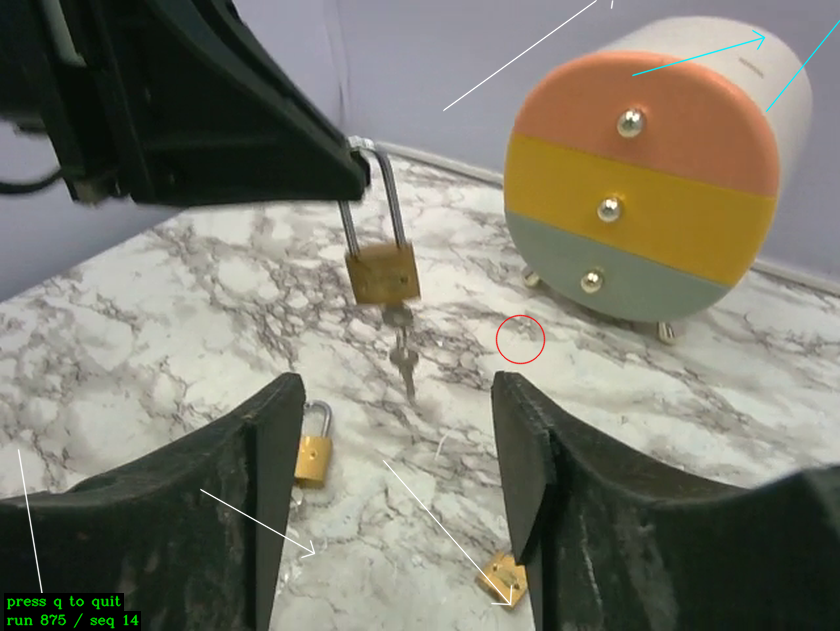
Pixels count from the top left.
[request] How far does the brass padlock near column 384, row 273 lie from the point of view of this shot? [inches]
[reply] 8.8 inches
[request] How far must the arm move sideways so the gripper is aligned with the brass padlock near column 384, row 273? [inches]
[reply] left 0.3 inches
